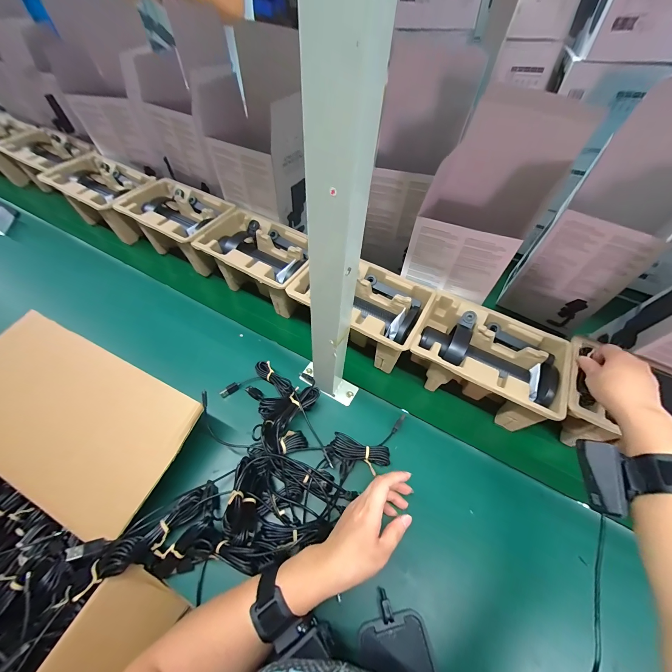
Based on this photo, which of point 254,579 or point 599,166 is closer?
point 254,579

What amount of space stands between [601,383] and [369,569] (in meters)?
0.348

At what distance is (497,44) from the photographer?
0.477 m

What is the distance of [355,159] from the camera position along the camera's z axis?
0.188 m

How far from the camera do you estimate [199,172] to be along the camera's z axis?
65.9 cm

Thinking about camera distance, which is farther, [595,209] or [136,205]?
[136,205]

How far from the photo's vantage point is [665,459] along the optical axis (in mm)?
278

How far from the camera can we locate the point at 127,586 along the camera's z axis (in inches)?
12.80

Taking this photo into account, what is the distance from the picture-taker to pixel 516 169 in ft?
1.407

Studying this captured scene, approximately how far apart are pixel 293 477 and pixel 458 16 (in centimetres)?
81.1

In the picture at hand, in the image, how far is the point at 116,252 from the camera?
71.3cm

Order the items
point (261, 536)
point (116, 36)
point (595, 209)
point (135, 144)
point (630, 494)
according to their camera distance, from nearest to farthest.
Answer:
point (630, 494) < point (261, 536) < point (595, 209) < point (135, 144) < point (116, 36)

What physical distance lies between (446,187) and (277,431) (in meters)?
0.467

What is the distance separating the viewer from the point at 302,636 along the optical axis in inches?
11.19

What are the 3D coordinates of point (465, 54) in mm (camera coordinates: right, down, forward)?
(205, -446, 454)

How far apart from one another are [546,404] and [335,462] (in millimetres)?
316

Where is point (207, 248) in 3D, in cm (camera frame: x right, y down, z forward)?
(-24.0, -16.2, 53.3)

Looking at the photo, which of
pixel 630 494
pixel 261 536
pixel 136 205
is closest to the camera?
pixel 630 494

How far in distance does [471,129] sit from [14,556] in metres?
0.876

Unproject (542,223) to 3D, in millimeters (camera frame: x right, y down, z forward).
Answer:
(410, -224, 570)

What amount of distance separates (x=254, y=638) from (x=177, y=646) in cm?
7.4

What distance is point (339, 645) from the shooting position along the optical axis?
1.046ft

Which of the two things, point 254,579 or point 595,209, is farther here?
point 595,209
